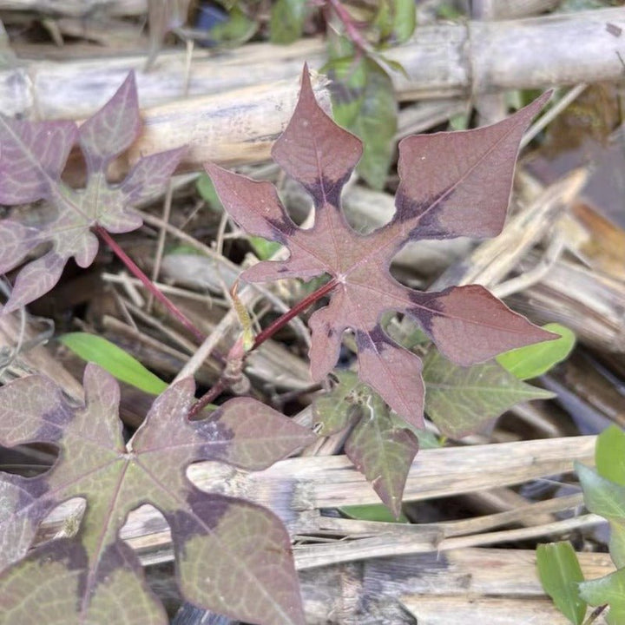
Question: Width of the small green leaflet seen at (471, 394) please.
Answer: 0.017 m

Question: What's the depth of the small green leaflet seen at (471, 394) in this frame?
[1] 0.625 m [2] 0.285 m
Answer: [2]

